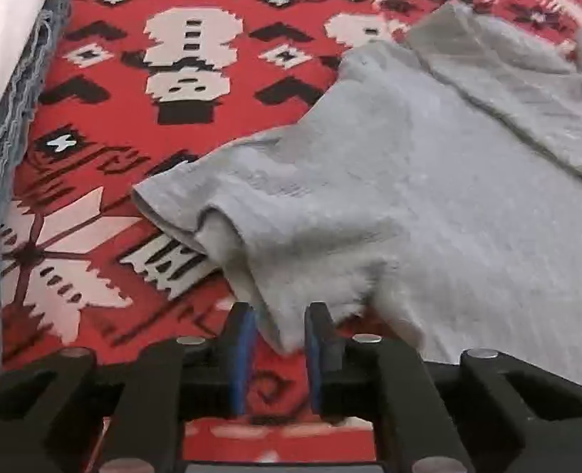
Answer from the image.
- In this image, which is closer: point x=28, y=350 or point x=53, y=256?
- Point x=28, y=350
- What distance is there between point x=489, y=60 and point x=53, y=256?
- 292 mm
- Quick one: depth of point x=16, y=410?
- 77 mm
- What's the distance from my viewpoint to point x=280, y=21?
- 366 mm
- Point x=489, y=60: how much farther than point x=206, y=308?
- 124 mm
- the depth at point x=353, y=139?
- 255 mm
